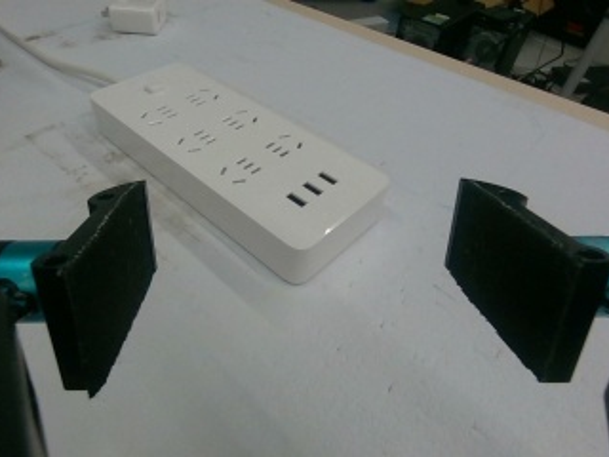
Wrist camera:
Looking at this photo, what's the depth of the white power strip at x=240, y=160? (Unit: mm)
251 millimetres

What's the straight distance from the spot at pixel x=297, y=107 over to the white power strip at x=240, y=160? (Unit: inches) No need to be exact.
5 inches

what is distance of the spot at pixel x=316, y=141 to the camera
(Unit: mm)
271 millimetres

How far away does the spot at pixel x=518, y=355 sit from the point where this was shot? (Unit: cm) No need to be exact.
9 centimetres

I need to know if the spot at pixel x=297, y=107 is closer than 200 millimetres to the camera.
no

